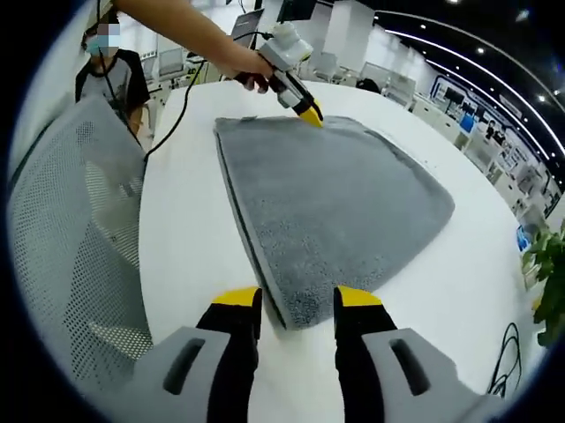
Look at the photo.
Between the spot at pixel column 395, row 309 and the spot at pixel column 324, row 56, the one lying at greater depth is the spot at pixel column 324, row 56.
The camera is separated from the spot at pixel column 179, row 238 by 170 mm.
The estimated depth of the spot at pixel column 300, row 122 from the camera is 387 mm.
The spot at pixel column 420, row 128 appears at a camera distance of 655 mm.
